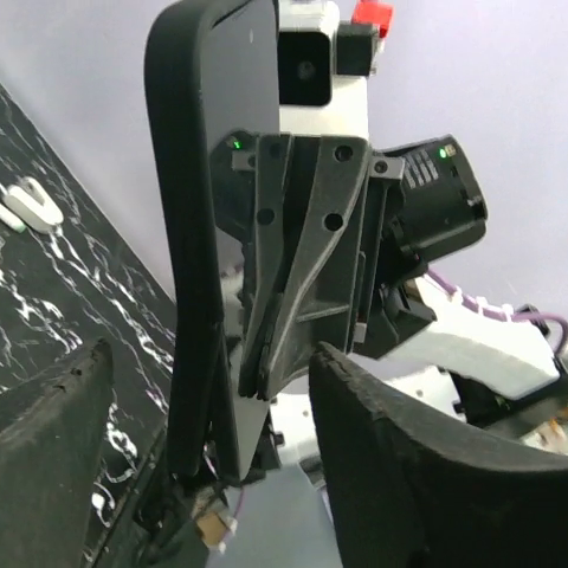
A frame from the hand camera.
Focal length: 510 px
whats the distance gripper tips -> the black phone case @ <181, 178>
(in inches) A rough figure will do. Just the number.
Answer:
2
